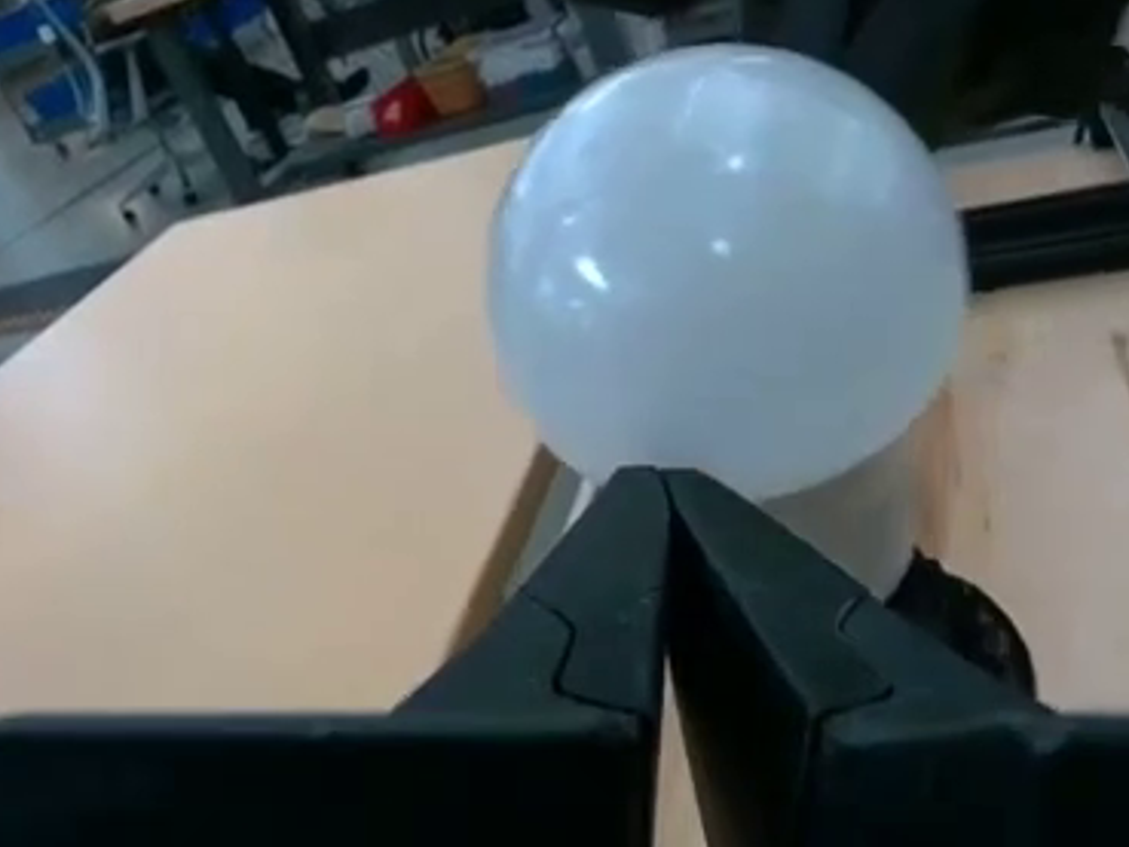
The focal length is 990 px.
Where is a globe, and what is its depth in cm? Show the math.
Position in the image: (720, 264)
Endpoints: (494, 238), (964, 301)
Size in pixels = sqrt((964 - 494)**2 + (301 - 238)**2) = 474 px
Real size ~ 6.1 cm
Depth = focal length * real size / size in pixels = 990 * 6.1 / 474 = 12.7 cm
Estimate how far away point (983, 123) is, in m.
0.173
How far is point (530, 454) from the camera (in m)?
0.590
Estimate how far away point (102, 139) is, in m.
5.181
